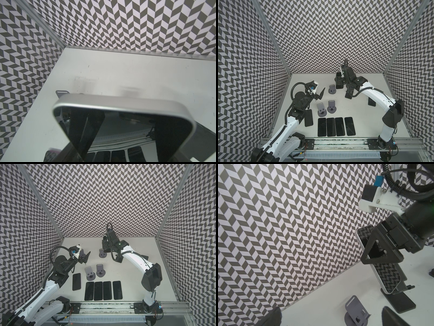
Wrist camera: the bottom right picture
Which lies at a shorter distance from the camera: the phone near (386, 275) or the black stand near (399, 303)? The phone is in front.
What is the depth value of the grey stand near (356, 314)? A rough figure will do. Roughly 13 in.
Determine whether the surface at (397, 231) is positioned at a distance of less than 9.8 in from the camera. Yep.
What depth does the camera see the surface at (298, 311) at? A rough figure will do. Roughly 18 in.
